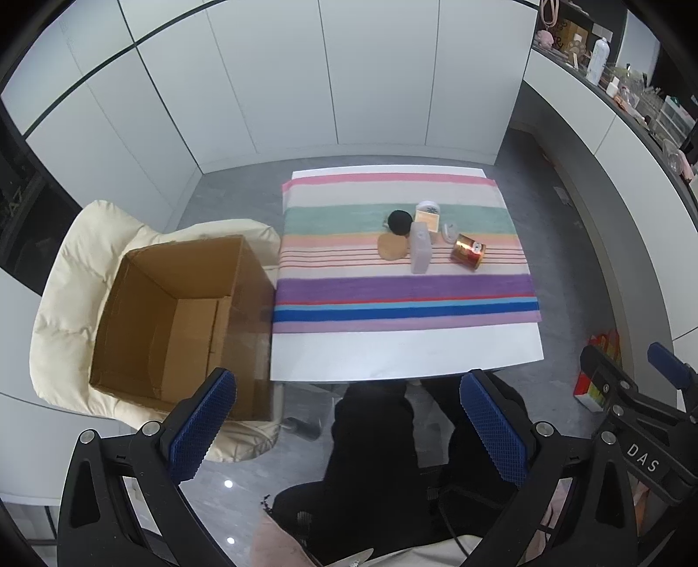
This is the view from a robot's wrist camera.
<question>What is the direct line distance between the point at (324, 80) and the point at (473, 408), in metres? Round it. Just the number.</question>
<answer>1.31</answer>
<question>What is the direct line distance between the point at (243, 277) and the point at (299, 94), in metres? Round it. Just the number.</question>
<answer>1.10</answer>
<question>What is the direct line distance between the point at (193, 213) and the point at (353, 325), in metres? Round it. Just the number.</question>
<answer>1.29</answer>
